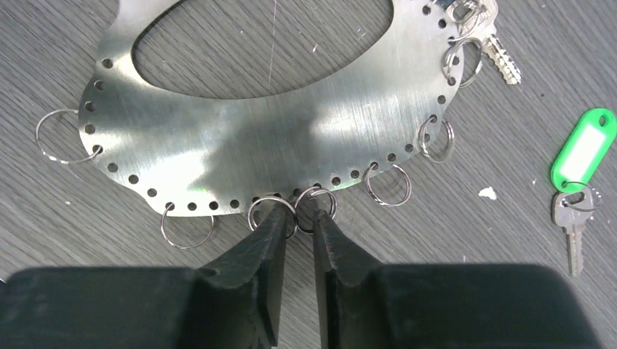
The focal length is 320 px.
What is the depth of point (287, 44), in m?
0.142
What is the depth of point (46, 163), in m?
0.135
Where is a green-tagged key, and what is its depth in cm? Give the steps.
Location: (592, 137)
Edge pixels: (560, 190), (608, 110)
Size in pixels = sqrt((608 - 560)^2 + (190 - 110)^2) = 93 px
Actual size: about 4.9 cm
Distance from the camera = focal length * actual size / size in pixels = 320 * 4.9 / 93 = 16.9 cm
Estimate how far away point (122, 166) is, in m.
0.139
